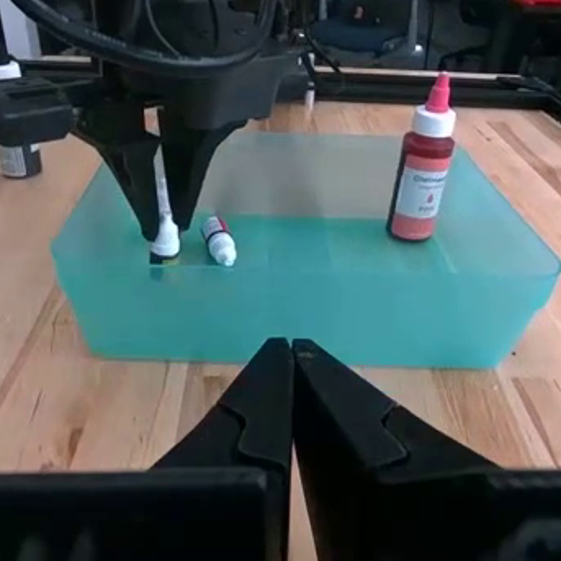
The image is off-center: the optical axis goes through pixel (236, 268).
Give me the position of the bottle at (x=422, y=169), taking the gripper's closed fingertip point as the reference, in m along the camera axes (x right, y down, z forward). (0.115, -0.087, 0.258)
